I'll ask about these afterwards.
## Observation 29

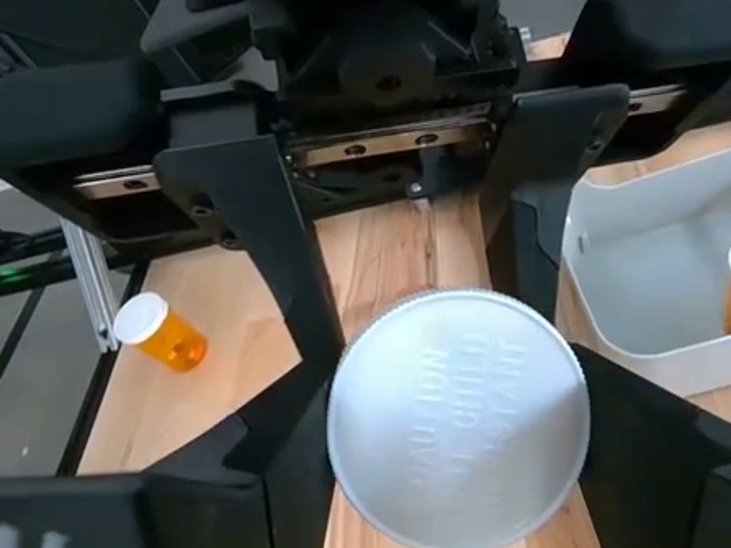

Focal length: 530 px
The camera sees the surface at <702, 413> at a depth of seven centimetres.
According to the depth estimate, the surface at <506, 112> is thirteen centimetres from the camera.
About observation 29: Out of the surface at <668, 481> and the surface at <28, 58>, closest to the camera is the surface at <668, 481>.
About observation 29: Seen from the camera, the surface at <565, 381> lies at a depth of nine centimetres.
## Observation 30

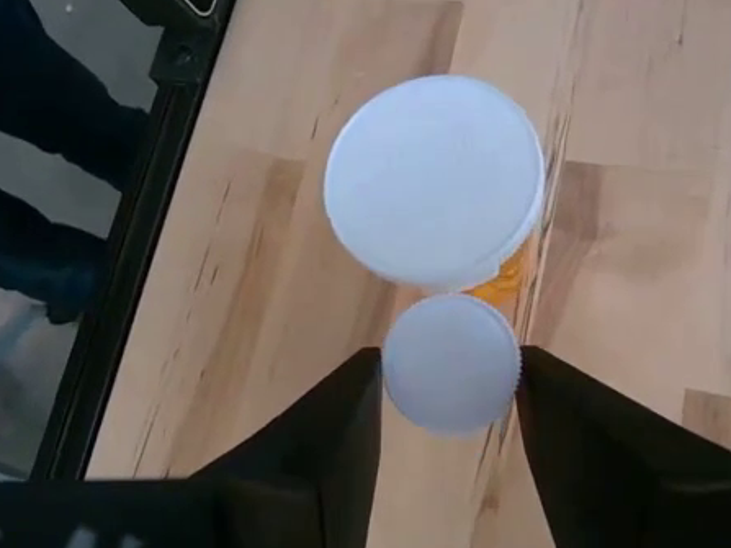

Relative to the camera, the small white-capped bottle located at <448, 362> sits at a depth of ten centimetres.
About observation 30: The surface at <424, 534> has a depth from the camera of fifteen centimetres.
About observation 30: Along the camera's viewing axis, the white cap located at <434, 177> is ten centimetres out.
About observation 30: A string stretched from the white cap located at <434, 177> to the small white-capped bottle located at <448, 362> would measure three centimetres.
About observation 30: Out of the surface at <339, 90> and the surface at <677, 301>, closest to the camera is the surface at <677, 301>.
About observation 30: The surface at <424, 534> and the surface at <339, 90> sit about fifteen centimetres from each other.
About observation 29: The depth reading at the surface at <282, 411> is eight centimetres.
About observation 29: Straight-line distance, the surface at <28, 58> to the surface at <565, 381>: fifty-one centimetres.
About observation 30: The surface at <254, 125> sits twenty centimetres from the camera.
